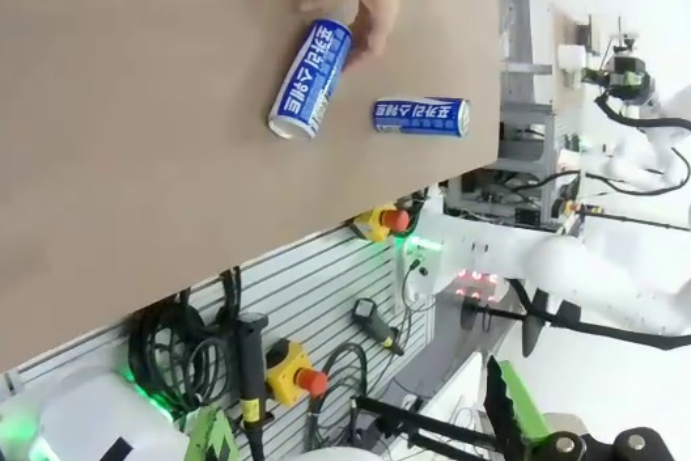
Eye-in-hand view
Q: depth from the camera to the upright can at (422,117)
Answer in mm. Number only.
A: 591
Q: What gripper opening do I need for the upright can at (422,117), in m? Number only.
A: 0.048
